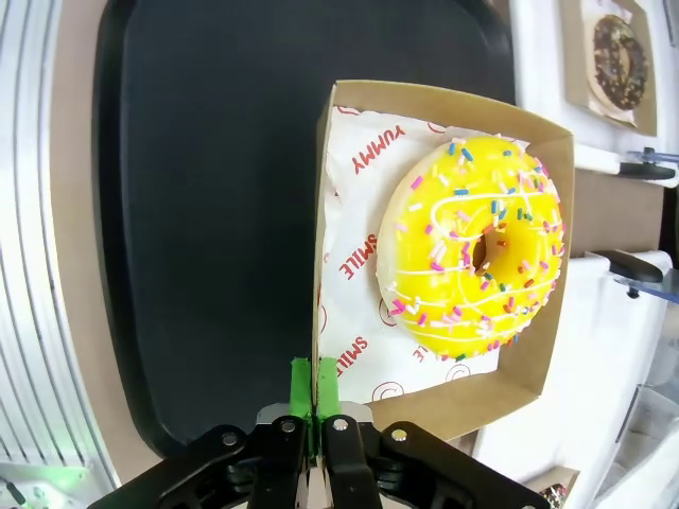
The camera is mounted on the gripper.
**Question:** Where along the depth axis is the spot at pixel (567, 407), counting from the camera? (in mm) A rough figure will do. Digits only.
**Answer:** 346

**Question:** Where along the depth axis is the spot at pixel (283, 55), counting from the camera? (in mm) A rough figure will do. Digits only.
**Answer:** 200

**Question:** Where along the depth axis is the spot at pixel (186, 358), counting from the camera? (in mm) A rough figure will do. Digits only.
**Answer:** 224

**Question:** Where along the depth axis is the spot at pixel (647, 391), counting from the camera? (in mm) A rough figure will do. Digits only.
**Answer:** 378

**Question:** Where along the depth axis is the spot at pixel (307, 48), counting from the camera? (in mm) A rough figure will do. Digits only.
**Answer:** 203

**Question:** Where along the depth axis is the spot at pixel (133, 284), counting from the camera? (in mm) A rough figure will do. Digits only.
**Answer:** 204

